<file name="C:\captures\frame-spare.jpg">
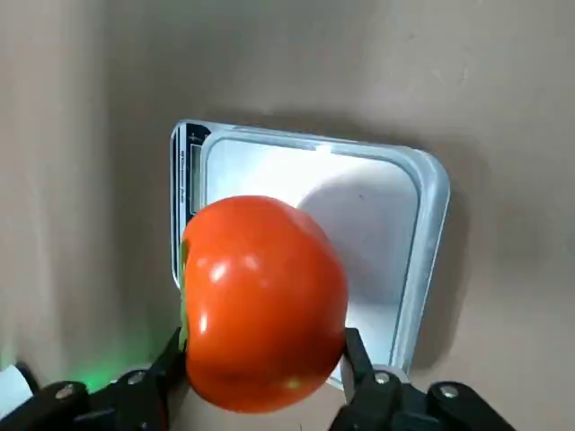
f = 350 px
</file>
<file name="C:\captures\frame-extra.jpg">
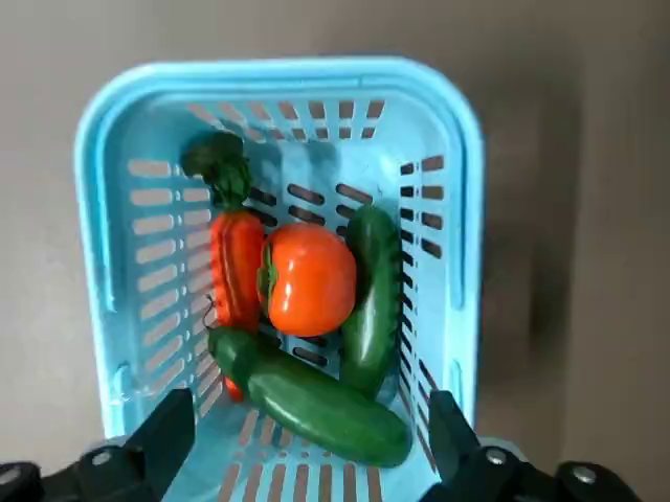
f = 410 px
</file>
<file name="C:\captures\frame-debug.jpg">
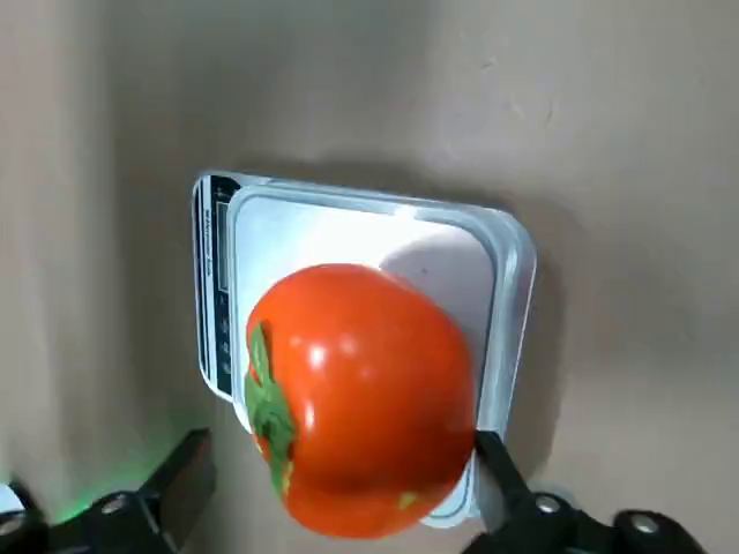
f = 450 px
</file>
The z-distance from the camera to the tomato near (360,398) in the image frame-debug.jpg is 126 millimetres.
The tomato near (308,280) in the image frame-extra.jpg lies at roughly 273 millimetres from the camera.
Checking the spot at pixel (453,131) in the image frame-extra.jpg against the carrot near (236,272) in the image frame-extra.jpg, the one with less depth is the spot at pixel (453,131) in the image frame-extra.jpg.
